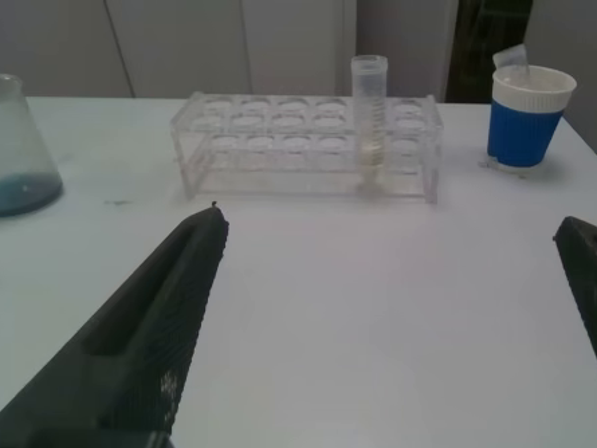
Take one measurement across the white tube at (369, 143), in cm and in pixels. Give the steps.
True span ≈ 12.5 cm
Edge pixels: (369, 55), (369, 195)
Apparent span = 195 - 55 = 140 px
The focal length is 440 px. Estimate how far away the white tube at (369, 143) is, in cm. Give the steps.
Distance = focal length × true span / apparent span = 440 × 12.5 / 140 = 39.3 cm
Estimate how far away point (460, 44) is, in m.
2.637
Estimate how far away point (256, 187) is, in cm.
42.7
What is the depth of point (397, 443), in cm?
23.6
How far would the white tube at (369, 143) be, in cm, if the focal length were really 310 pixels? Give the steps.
Distance = focal length × true span / apparent span = 310 × 12.5 / 140 = 27.7 cm
